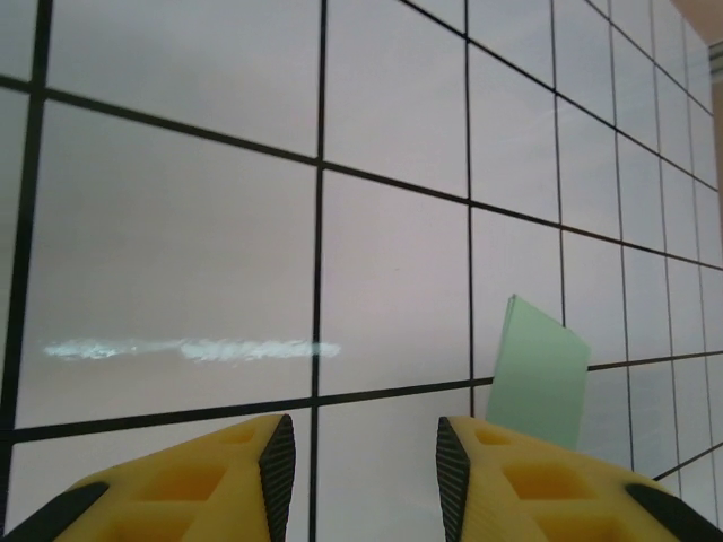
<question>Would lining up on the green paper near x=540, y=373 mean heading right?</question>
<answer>Yes</answer>
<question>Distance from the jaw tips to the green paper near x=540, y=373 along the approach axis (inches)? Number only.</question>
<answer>6.2</answer>
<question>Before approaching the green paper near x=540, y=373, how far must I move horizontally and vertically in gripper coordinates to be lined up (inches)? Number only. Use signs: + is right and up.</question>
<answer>(4.4, -4.3)</answer>
